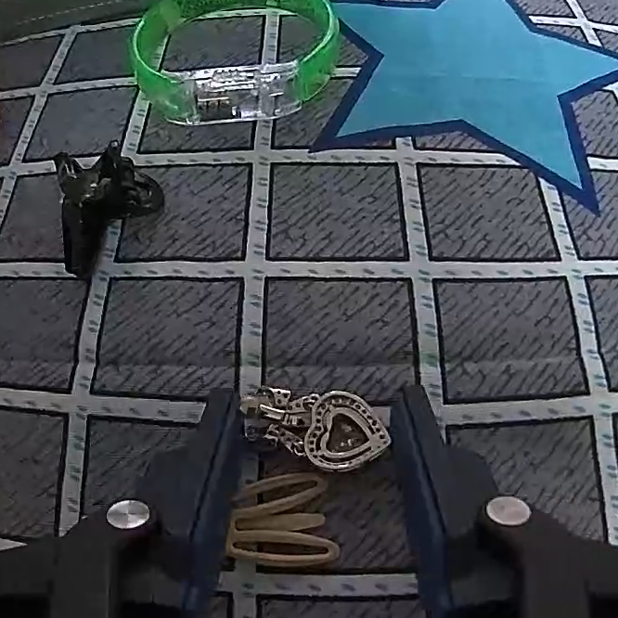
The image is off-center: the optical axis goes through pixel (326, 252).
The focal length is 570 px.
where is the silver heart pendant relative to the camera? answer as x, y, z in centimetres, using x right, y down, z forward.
(0.8, 3.9, 12.6)
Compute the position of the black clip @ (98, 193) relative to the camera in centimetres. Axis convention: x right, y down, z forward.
(-5.8, -1.9, 14.7)
